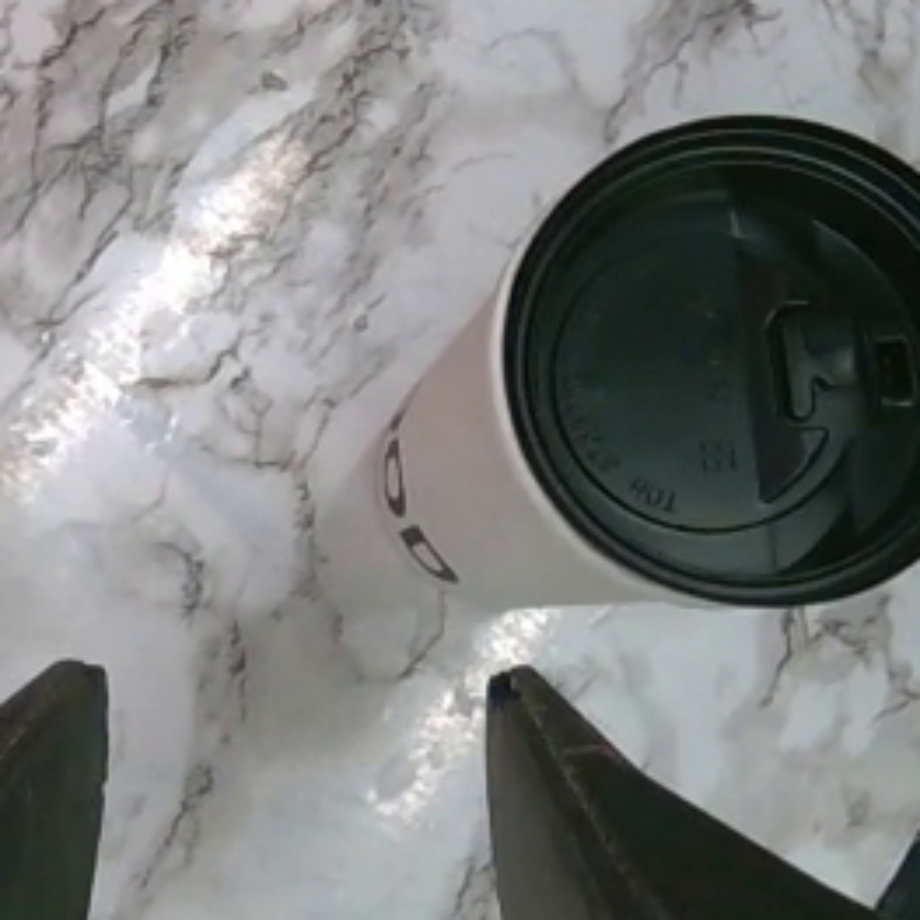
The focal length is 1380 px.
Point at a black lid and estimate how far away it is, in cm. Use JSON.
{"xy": [757, 337], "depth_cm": 26.1}
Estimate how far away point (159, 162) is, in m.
0.354
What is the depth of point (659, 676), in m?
0.372
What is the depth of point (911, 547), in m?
0.245
